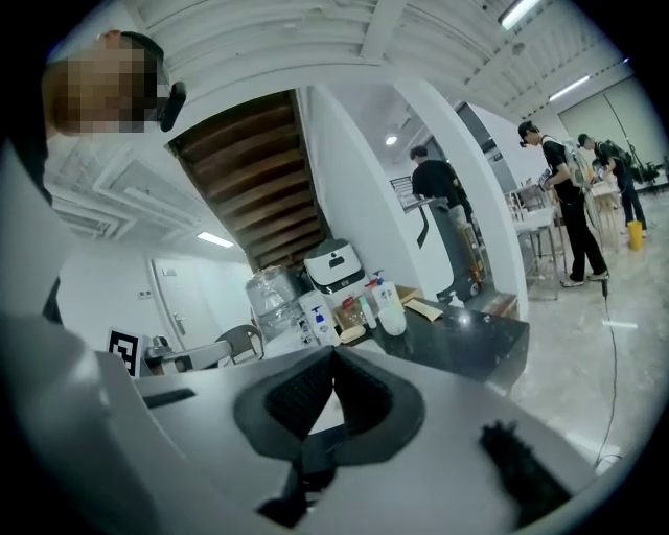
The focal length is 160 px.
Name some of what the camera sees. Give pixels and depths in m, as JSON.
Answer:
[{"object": "cup", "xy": [394, 321], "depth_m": 0.470}]

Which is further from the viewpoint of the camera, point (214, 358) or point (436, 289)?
point (436, 289)

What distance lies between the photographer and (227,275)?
11.151ft

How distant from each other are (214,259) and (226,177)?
98.37 inches

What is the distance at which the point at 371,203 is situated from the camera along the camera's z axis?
3.591 ft

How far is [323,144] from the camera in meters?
1.37

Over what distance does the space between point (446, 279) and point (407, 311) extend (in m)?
0.92

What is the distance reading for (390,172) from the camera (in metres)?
6.79

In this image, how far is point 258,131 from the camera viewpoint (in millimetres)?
1205

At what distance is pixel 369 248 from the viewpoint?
4.839 ft

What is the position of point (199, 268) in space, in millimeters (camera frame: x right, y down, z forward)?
(-2665, 13, 2486)

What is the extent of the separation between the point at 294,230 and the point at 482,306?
2505mm

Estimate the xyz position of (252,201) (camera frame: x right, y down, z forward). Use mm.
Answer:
(-996, -782, 1653)

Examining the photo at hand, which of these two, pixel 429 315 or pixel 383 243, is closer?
pixel 429 315

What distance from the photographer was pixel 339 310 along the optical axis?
4.464ft

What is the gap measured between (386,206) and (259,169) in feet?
4.67

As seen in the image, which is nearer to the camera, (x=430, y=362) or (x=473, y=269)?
(x=430, y=362)

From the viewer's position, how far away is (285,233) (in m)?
2.38
